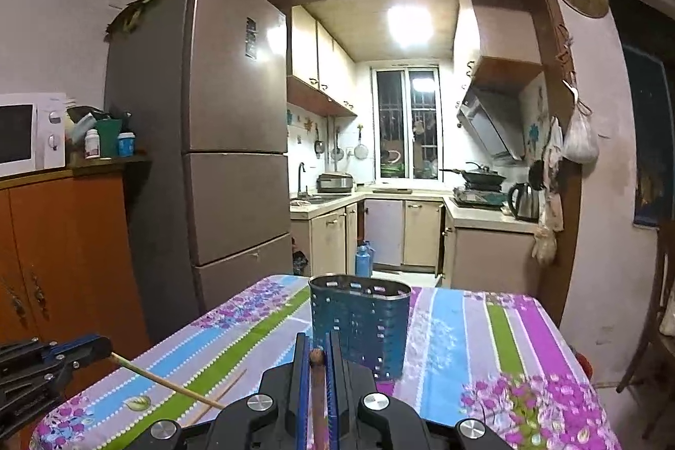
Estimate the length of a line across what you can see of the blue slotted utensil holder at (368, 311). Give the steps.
Real size ~ 13.8 cm
Opposite edges: (312, 323), (406, 331)
Size in the image = sqrt((406 - 312)**2 + (331 - 323)**2) = 94 px
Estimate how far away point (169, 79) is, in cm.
81.8
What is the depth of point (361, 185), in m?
3.501
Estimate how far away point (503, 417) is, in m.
0.320
